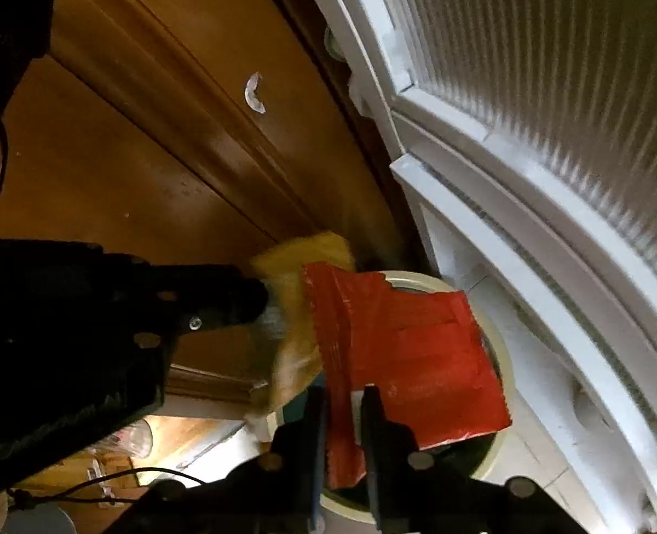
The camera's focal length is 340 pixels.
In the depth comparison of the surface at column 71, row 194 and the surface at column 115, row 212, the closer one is the surface at column 71, row 194.
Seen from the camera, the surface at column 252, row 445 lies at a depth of 53.7 cm.
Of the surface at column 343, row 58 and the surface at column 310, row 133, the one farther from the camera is the surface at column 310, row 133.
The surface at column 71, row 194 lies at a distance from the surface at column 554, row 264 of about 24.0 cm.
